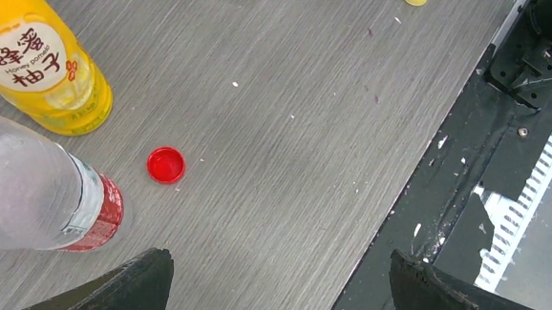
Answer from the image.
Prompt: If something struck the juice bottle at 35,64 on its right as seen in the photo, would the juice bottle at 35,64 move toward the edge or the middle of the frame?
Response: The edge.

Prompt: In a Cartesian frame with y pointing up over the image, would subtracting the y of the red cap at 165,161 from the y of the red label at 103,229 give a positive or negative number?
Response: Negative.

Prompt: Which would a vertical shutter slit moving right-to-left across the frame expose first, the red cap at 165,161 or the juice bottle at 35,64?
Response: The red cap.

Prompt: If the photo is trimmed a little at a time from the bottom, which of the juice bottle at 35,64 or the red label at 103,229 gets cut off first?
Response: The red label.

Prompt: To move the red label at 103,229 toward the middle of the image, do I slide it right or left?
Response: Right.

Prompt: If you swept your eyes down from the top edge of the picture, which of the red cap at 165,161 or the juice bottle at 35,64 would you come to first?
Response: The juice bottle.

